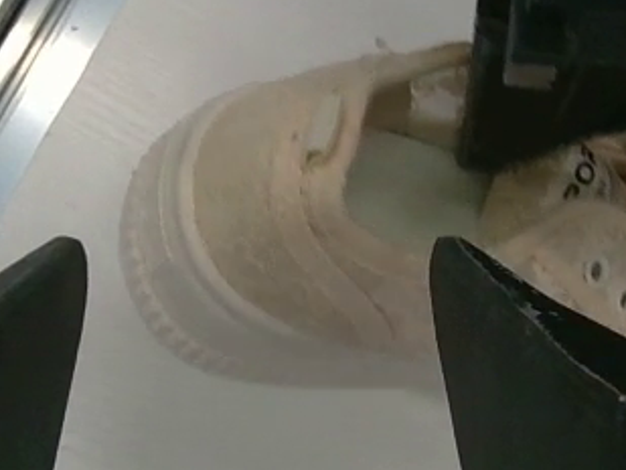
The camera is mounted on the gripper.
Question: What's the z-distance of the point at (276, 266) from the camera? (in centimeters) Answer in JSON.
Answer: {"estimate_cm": 18.1}

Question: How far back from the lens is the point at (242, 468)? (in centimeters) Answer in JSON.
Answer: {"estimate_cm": 35.0}

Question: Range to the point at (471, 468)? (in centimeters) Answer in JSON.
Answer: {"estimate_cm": 12.6}

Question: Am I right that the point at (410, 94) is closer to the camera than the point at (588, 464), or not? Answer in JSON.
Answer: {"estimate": false}

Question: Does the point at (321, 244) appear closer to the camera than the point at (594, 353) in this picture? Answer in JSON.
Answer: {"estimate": false}

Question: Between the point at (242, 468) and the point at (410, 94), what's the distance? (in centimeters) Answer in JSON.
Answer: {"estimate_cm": 20.3}

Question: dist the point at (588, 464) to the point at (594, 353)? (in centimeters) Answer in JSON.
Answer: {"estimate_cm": 1.8}

